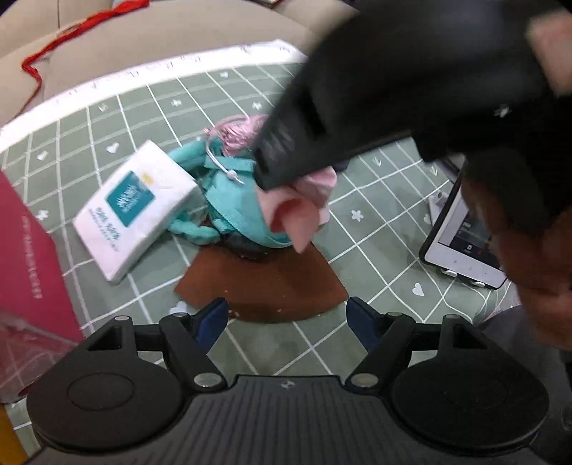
Camera distance of the brown cloth at pixel (264, 286) (cm)?
Answer: 19.8
Camera distance of the surface at (178, 116) (cm)?
Answer: 27.6
Camera distance of the surface at (265, 81) (cm)?
Answer: 35.8
